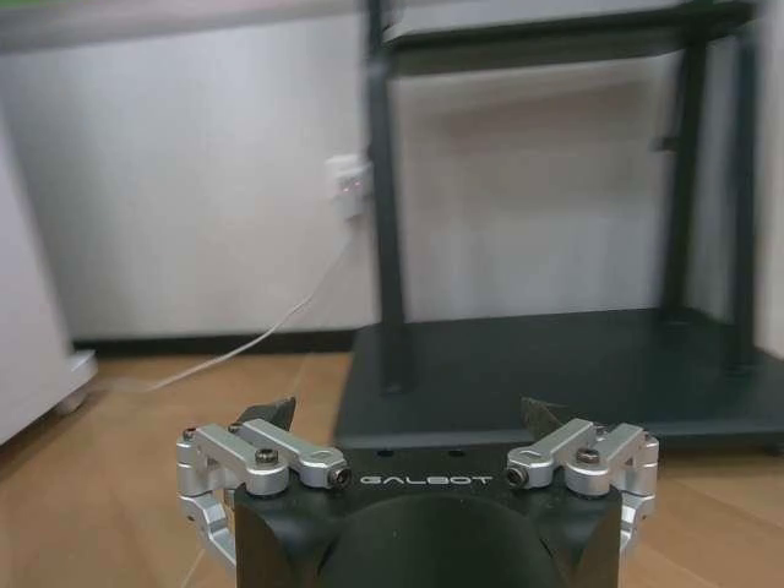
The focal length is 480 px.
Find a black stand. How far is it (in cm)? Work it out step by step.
Location: (676, 373)
Edges: (376, 223), (753, 223)
Size in pixels = 753 - 376 = 377 px
Physical size ≈ 53.4 cm
Distance = focal length × physical size / size in pixels = 480 × 53.4 / 377 = 68.0 cm
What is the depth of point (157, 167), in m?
1.016
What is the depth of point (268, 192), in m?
1.011
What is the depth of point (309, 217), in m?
1.020
